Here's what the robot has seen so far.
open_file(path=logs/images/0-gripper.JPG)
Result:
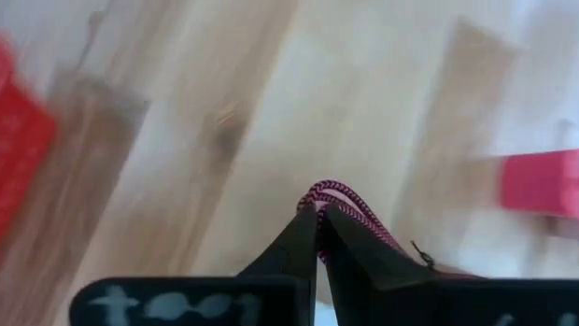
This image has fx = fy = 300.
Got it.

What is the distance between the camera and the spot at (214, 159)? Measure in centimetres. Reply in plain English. About 14.2 centimeters.
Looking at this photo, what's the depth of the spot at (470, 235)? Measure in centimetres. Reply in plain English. Depth: 17.0 centimeters.
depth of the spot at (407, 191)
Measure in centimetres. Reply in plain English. Its depth is about 16.3 centimeters.
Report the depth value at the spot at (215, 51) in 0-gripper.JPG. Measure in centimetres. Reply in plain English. Approximately 14.5 centimeters.
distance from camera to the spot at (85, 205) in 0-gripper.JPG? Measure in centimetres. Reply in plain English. 12.9 centimeters, roughly.
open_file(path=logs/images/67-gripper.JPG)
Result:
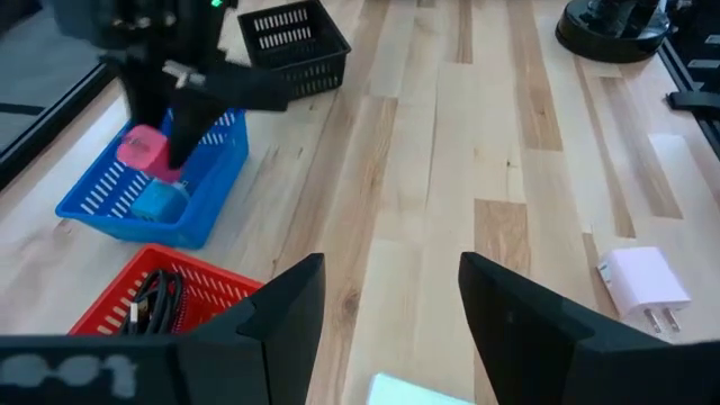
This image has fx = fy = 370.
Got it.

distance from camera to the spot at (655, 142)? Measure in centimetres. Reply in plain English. That's 37.5 centimeters.
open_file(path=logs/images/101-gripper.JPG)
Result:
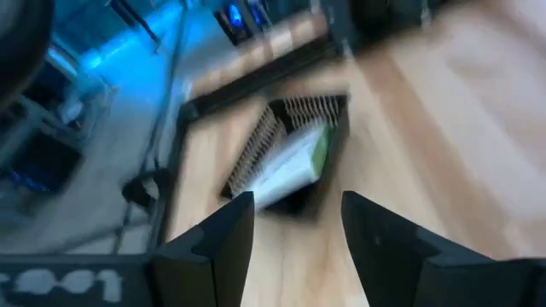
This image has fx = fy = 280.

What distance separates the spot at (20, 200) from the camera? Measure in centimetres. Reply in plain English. Looks like 276.2 centimeters.
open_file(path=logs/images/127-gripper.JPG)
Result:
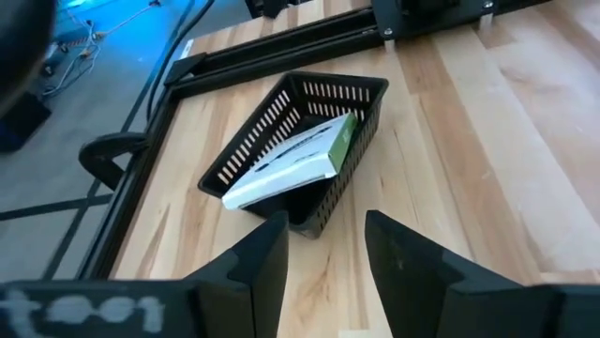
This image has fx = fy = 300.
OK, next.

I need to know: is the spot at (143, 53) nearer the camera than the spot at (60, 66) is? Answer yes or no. Yes
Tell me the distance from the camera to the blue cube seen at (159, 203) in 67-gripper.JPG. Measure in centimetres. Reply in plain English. 32.0 centimeters from the camera.
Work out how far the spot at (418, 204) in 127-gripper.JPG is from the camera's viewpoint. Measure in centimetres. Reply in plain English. It's about 23.7 centimeters away.
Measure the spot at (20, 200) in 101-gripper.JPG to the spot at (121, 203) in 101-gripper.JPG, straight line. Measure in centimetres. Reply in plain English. Roughly 158.0 centimeters in a straight line.
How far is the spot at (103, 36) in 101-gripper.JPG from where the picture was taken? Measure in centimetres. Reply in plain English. The spot at (103, 36) in 101-gripper.JPG sits about 401.5 centimeters away.
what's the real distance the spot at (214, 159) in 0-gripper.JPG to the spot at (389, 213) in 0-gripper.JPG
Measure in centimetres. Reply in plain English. They're about 9.5 centimeters apart.
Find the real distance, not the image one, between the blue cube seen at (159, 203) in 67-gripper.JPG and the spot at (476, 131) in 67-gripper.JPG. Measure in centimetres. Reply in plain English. My estimate is 32.6 centimeters.
